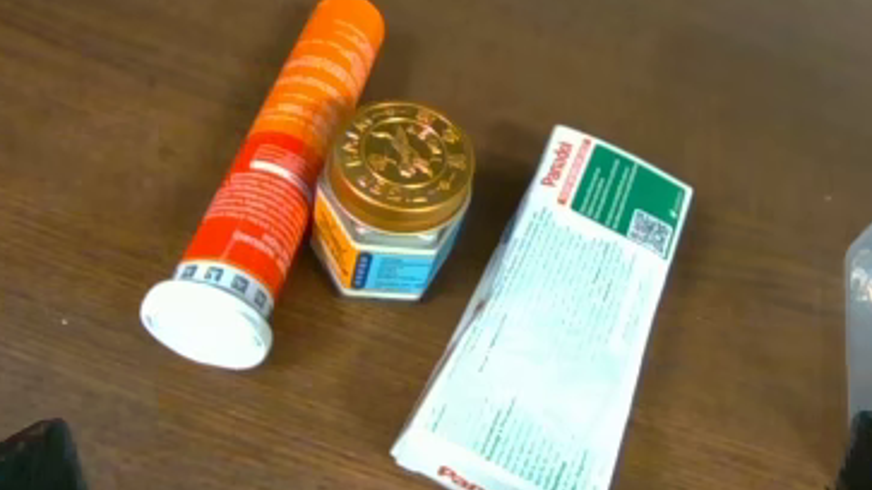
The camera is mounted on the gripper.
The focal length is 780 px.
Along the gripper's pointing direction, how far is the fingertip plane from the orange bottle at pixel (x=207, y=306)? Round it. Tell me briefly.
Around 9 cm forward.
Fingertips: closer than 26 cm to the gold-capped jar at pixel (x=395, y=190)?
Yes.
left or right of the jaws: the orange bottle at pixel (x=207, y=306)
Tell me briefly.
Left, I think.
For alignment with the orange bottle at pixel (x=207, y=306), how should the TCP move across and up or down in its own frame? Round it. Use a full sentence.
It's 7 cm left and 4 cm down in the gripper's frame.
